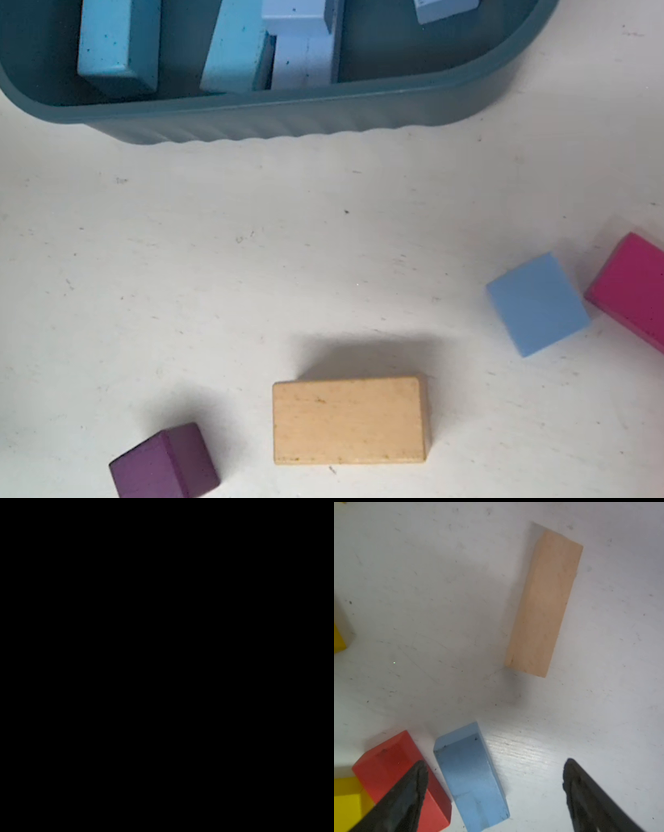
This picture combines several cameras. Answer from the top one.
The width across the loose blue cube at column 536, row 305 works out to 3.0 centimeters.
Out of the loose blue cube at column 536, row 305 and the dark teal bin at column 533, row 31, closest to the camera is the dark teal bin.
